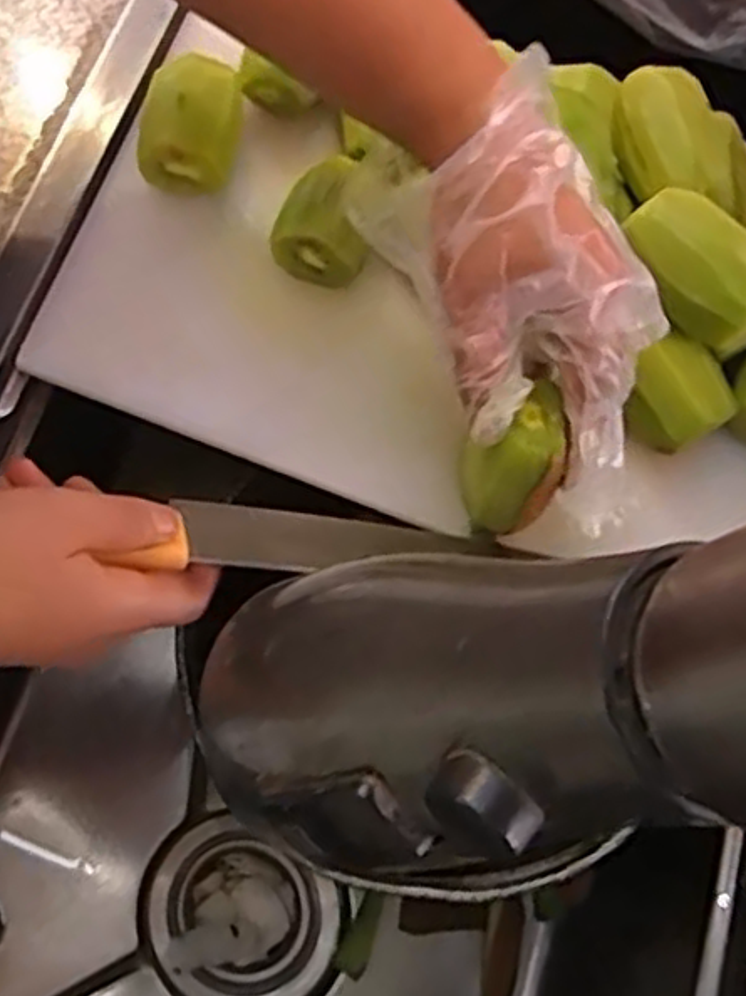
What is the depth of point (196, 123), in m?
0.432
